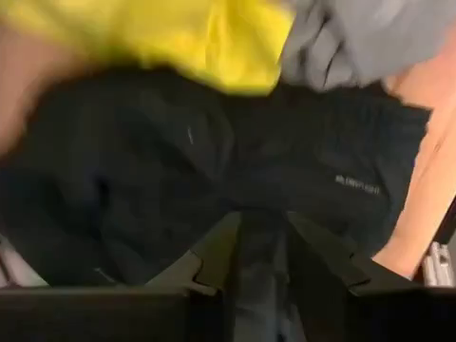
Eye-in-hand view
<question>Suppose a sheet of paper hides the photo's right half. Would most of the grey garment near 359,39 be hidden?</question>
<answer>Yes.</answer>
<question>Suppose a camera move to centre the black garment near 147,153 is too large. Which side of centre will the black garment near 147,153 end up on, right or left?</question>
<answer>Right.</answer>
